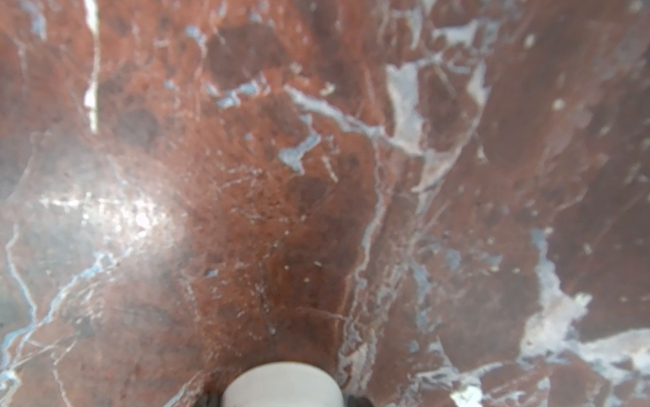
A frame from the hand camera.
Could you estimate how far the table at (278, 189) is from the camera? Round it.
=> ~7 cm
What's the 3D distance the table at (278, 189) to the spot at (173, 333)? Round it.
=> ~5 cm
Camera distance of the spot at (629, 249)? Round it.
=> ~9 cm
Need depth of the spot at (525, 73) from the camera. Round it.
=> ~7 cm
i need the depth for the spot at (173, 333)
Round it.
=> ~8 cm
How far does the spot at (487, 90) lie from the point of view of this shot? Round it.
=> ~7 cm
